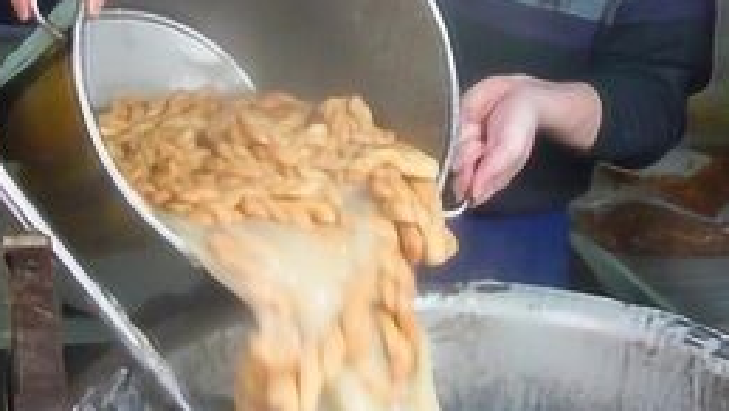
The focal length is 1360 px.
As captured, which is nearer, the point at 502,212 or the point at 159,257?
the point at 159,257

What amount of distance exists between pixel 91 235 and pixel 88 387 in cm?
11

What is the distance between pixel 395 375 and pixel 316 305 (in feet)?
0.29

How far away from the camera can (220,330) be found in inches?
45.0

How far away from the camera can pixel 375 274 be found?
1.09 m

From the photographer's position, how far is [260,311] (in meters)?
1.04

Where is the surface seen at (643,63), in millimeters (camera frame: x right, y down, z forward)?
(330, -168, 1585)

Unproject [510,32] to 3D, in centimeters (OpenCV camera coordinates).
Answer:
(17, -21, 160)

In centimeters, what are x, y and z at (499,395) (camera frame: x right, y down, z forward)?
(13, 18, 128)

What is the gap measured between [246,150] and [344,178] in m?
0.09

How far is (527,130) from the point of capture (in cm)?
123

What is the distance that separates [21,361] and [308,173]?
391 millimetres

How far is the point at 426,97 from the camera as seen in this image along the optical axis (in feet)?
4.01

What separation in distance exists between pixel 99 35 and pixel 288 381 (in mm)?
366

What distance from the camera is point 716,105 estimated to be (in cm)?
264

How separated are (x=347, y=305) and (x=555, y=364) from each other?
26cm

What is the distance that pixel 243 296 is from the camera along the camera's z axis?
1.04 metres

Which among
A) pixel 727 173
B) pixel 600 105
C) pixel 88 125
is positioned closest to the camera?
pixel 88 125

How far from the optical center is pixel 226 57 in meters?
1.33

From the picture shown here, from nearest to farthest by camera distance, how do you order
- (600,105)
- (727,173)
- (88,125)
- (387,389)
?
(88,125) < (387,389) < (600,105) < (727,173)

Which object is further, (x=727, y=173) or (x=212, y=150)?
(x=727, y=173)

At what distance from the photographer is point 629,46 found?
5.22ft
